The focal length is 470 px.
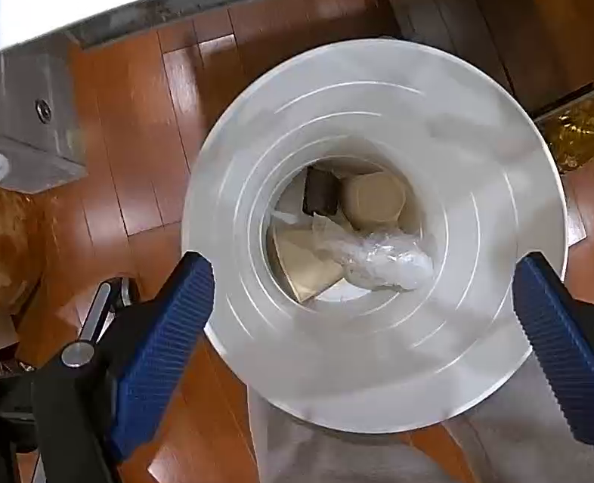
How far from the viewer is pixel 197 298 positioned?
113 millimetres

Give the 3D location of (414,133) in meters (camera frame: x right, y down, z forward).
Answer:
(0.109, -0.099, 0.413)

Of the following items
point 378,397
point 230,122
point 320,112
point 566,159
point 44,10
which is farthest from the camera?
point 566,159

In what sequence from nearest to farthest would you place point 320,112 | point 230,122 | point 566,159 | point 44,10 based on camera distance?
1. point 44,10
2. point 230,122
3. point 320,112
4. point 566,159

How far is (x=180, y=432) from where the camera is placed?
80.1 cm

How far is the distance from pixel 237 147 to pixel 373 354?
21.9 cm

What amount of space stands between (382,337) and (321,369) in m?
0.106

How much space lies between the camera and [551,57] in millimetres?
490

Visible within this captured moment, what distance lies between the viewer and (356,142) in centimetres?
45.8

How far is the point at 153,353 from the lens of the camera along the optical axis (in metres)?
0.088

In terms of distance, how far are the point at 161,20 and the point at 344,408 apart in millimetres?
287

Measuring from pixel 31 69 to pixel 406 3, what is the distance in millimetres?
725

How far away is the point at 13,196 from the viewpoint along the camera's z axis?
0.674 metres

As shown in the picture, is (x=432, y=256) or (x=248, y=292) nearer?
(x=248, y=292)

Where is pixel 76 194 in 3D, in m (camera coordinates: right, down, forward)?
(-0.403, -0.067, 0.777)

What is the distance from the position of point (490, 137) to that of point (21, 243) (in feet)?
2.337

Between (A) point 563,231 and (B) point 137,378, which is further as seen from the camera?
(A) point 563,231

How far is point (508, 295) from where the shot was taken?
35.9cm

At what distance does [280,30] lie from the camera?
79.8cm

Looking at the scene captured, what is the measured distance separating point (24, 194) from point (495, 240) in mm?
740

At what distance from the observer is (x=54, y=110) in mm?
96

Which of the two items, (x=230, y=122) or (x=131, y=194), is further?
(x=131, y=194)

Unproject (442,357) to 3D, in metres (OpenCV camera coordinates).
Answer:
(0.118, 0.101, 0.369)
